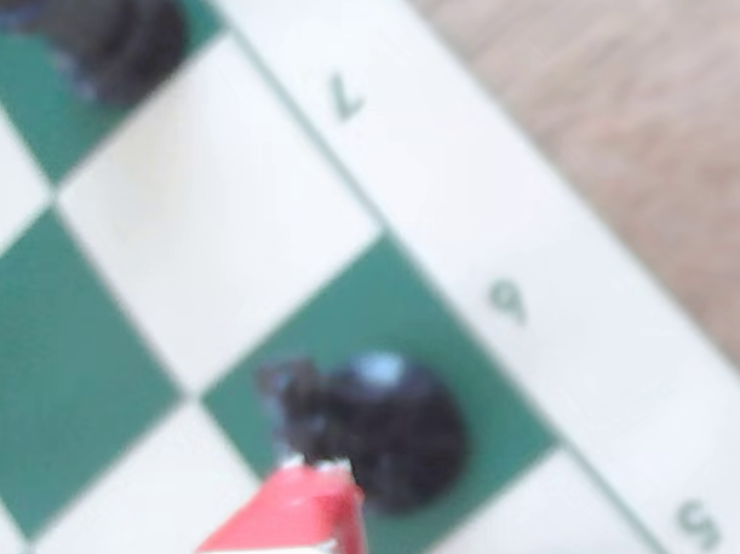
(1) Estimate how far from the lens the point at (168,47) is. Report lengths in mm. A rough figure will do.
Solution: about 209 mm
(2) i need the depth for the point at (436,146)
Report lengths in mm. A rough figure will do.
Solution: about 200 mm
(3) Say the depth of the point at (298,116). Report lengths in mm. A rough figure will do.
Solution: about 206 mm
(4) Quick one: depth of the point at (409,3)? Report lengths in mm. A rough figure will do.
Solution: about 204 mm
